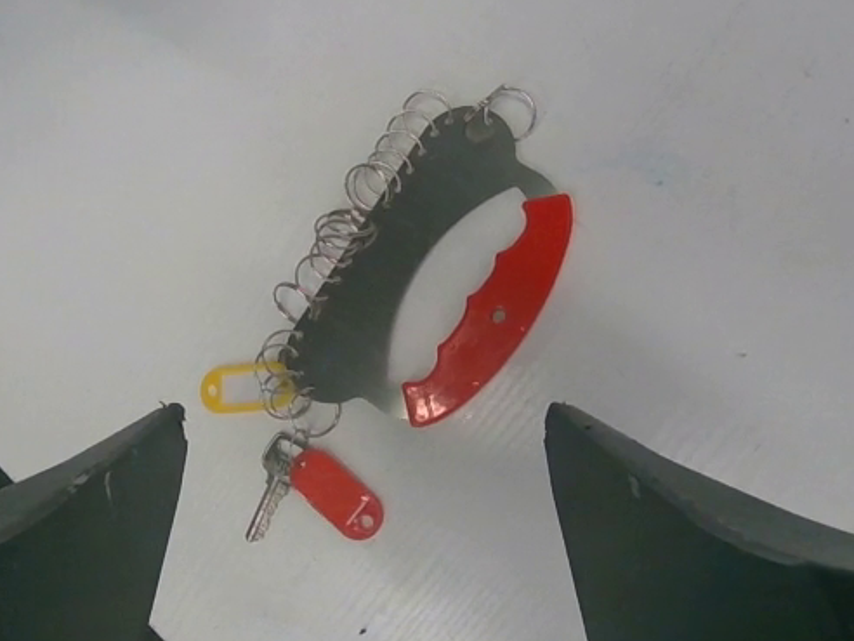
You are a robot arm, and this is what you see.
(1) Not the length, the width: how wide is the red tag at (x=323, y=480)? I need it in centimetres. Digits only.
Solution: 2.3
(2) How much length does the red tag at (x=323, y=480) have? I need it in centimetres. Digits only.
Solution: 4.9
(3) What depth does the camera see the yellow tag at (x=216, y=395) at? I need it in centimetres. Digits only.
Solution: 32.4
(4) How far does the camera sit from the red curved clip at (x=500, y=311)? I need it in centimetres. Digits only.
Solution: 29.3
